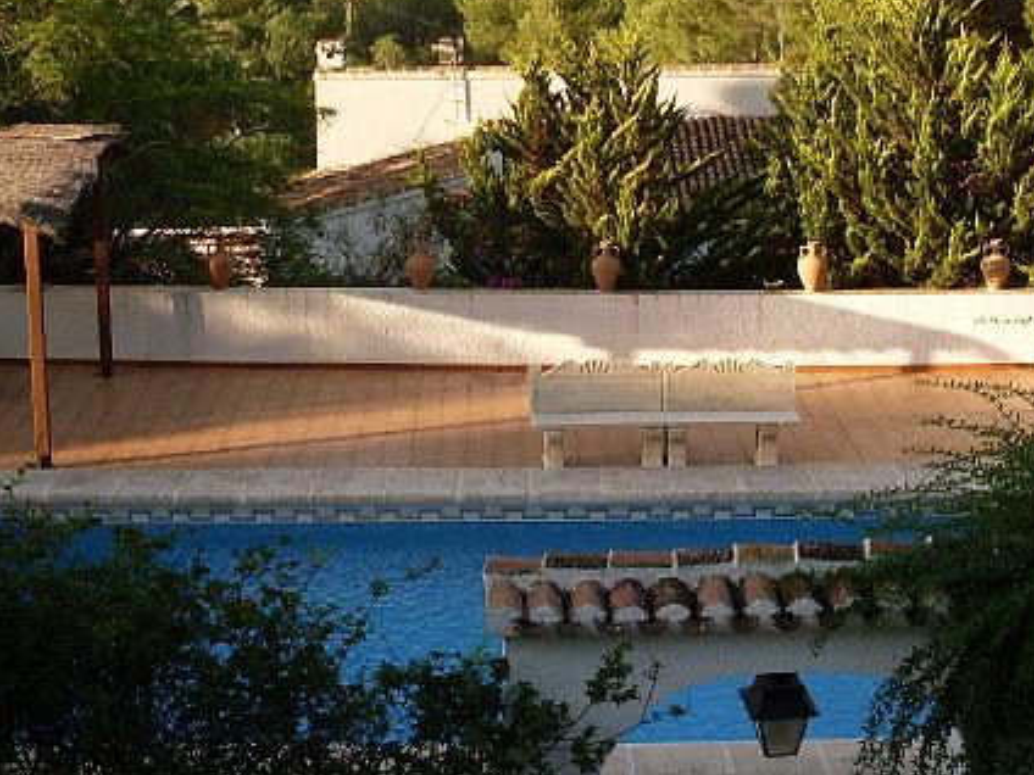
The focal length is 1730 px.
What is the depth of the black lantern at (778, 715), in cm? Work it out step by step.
Edges: (778, 671), (778, 759)
Real size ≈ 26.7 cm
Size in the image = 759 - 671 = 88 px
Depth = focal length × real size / size in the image = 1730 × 26.7 / 88 = 524.9 cm
